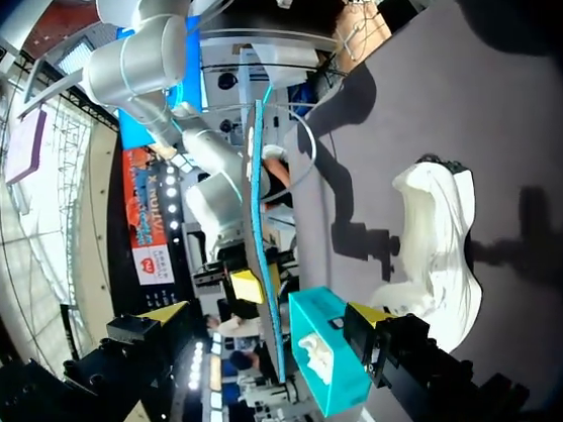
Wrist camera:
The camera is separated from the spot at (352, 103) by 18.3 in.
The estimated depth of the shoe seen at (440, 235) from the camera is 7.8 in.
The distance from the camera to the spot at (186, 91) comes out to 48.0 in.
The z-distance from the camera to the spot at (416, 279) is 9.0 in.
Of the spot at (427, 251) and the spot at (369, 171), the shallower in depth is the spot at (427, 251).
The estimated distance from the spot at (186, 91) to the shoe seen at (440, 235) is 62.3 in.
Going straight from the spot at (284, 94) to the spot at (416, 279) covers 129.7 in.
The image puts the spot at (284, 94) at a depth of 115.6 in.
